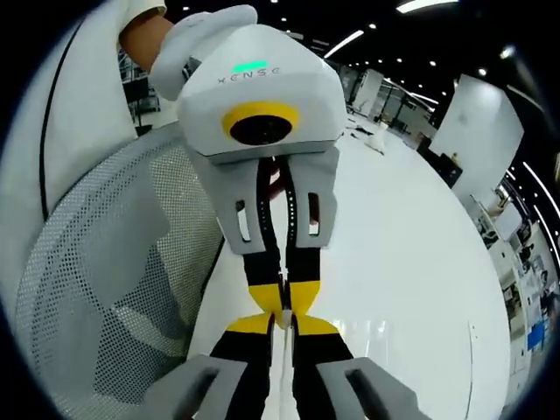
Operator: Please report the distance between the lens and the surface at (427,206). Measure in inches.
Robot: About 20.2 in.
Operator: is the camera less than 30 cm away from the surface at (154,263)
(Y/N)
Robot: Y
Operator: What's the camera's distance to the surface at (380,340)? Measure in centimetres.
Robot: That's 19.7 cm.
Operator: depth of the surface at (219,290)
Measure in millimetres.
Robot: Maybe 209 mm.
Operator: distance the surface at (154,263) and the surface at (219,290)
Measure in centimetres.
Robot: It comes to 8.7 cm.
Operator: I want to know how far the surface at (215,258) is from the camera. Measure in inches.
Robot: 9.8 in, roughly.
